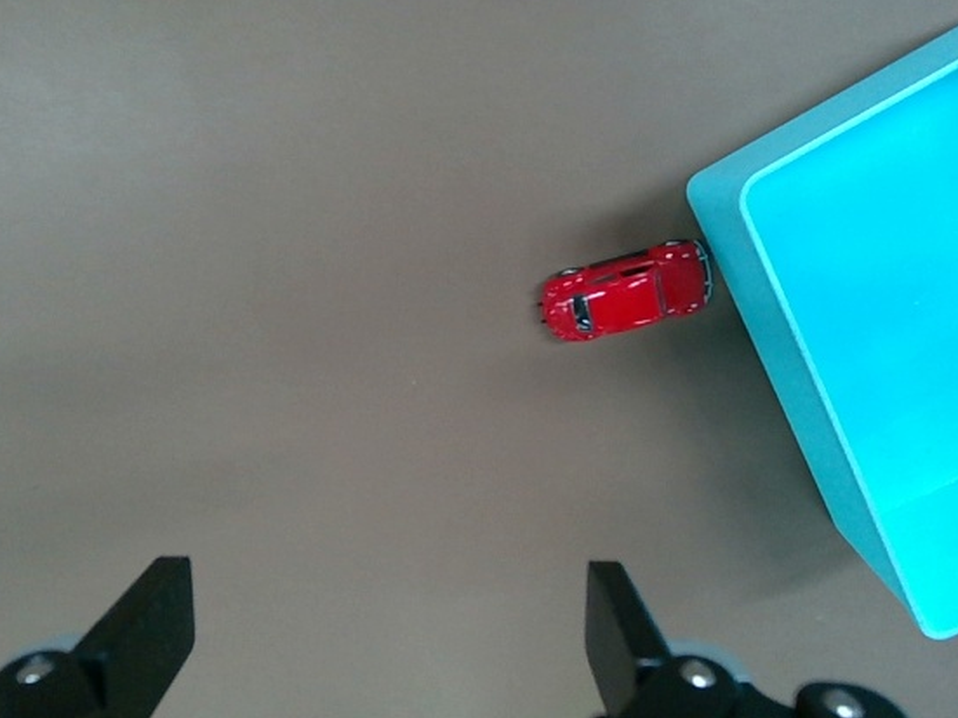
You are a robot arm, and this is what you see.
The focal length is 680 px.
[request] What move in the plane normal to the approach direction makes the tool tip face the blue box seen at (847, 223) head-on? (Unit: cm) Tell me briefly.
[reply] Shift it 28.2 cm right and 9.8 cm up.
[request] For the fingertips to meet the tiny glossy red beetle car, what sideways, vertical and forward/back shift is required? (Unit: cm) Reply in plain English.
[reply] 12.9 cm right, 5.4 cm up and 25.8 cm forward in the hand's frame.
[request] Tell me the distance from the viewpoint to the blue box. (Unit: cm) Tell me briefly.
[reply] Its depth is about 44.0 cm.
